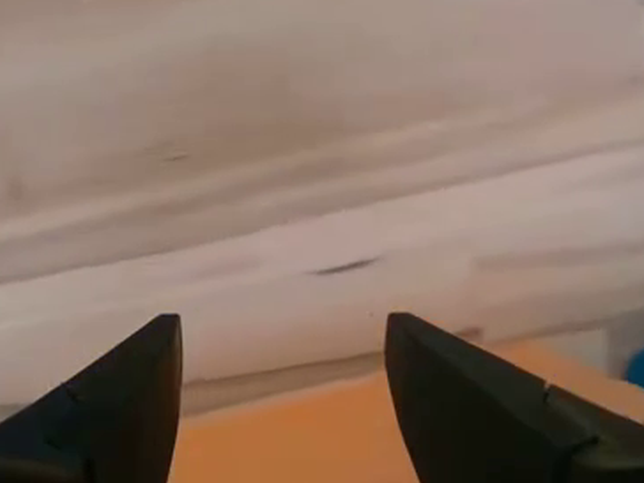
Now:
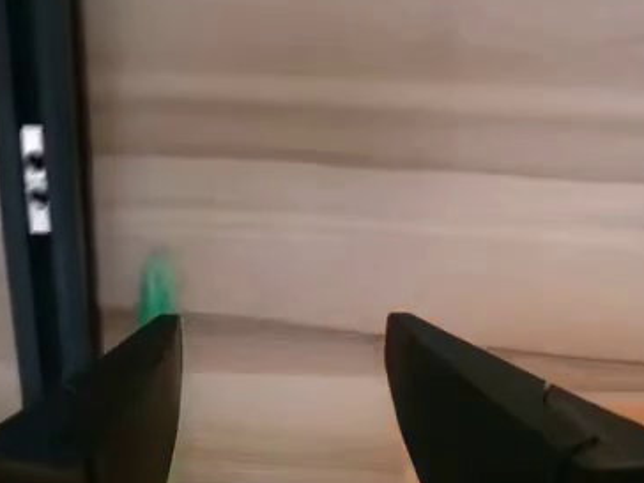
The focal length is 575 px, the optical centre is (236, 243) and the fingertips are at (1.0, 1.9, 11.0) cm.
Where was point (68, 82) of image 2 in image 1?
out of view
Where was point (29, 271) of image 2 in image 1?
out of view
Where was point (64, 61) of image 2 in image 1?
out of view
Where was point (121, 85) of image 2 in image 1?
out of view
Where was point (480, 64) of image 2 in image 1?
[50, 194]
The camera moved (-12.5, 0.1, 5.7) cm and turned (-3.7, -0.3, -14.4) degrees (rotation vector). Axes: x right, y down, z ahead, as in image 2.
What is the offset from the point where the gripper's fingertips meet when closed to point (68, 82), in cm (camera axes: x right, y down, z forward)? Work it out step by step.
Match in image 1: out of view, so can't triangulate
Estimated depth ~ 14.3 cm
Right of the camera = (x - centre x) * depth / focal length = (68 - 236) * 14.3 / 575 = -4.2 cm
Down from the camera = (y - centre y) * depth / focal length = (82 - 243) * 14.3 / 575 = -4.0 cm
Offset = (right, down, depth) - fingertips = (-4.2, -4.0, 14.3) - (1.0, 1.9, 11.0) = (-5.2, -5.9, 3.3) cm
Is that point where the fingertips would close? no
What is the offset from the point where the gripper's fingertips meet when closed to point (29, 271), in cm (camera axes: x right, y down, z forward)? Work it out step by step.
Match in image 1: out of view, so can't triangulate
Estimated depth ~ 15.8 cm
Right of the camera = (x - centre x) * depth / focal length = (29 - 236) * 15.8 / 575 = -5.7 cm
Down from the camera = (y - centre y) * depth / focal length = (271 - 243) * 15.8 / 575 = 0.8 cm
Offset = (right, down, depth) - fingertips = (-5.7, 0.8, 15.8) - (1.0, 1.9, 11.0) = (-6.7, -1.1, 4.8) cm
Is that point where the fingertips would close? no
